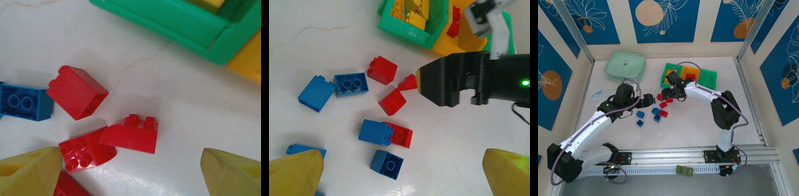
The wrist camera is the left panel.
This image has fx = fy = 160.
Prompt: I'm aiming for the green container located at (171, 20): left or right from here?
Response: Should be right.

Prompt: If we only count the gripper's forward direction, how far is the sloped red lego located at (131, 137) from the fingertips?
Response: 3.2 centimetres from the fingertips.

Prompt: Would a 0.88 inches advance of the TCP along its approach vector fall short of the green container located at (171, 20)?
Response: yes

